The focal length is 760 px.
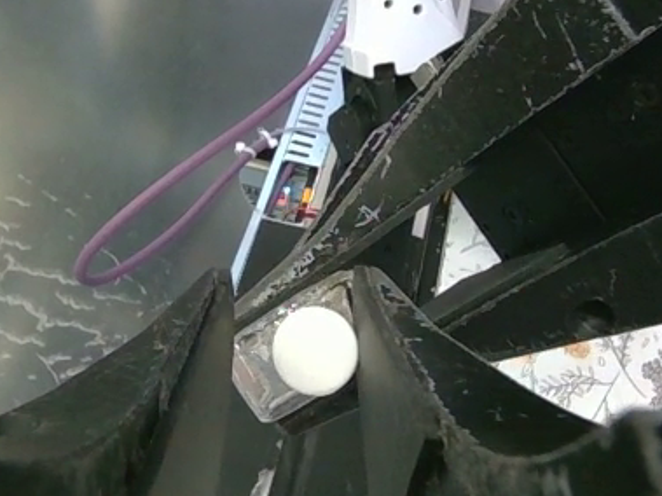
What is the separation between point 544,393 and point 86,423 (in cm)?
48.2

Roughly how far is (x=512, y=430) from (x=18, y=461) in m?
0.046

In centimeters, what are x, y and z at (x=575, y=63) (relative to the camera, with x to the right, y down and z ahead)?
(4.3, -3.3, 13.3)

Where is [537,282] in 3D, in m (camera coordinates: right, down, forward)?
(0.041, 0.007, 0.155)

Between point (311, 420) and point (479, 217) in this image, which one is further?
point (479, 217)

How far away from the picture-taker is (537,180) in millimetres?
179

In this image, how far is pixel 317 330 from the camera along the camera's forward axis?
13.3cm

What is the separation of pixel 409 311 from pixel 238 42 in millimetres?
595

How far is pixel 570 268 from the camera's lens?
151mm

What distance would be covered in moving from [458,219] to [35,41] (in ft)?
1.305

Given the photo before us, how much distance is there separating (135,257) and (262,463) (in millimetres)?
170

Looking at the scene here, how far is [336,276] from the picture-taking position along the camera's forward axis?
0.171 m

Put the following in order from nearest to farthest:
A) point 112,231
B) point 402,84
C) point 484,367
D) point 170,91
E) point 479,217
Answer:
point 484,367
point 479,217
point 402,84
point 112,231
point 170,91

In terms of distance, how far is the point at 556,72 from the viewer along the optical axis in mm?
136

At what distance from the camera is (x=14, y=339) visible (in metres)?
0.495

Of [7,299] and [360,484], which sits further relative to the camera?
[7,299]

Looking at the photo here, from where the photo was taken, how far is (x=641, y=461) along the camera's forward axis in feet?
0.110

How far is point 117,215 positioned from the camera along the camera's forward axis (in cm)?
52.9

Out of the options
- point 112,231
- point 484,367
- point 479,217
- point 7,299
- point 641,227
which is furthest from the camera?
point 112,231

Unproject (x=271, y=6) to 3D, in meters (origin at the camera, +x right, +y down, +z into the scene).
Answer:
(-0.057, -0.230, 0.700)

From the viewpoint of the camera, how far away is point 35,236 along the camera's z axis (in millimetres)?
539

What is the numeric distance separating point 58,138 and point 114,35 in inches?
4.96

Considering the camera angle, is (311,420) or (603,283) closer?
(603,283)
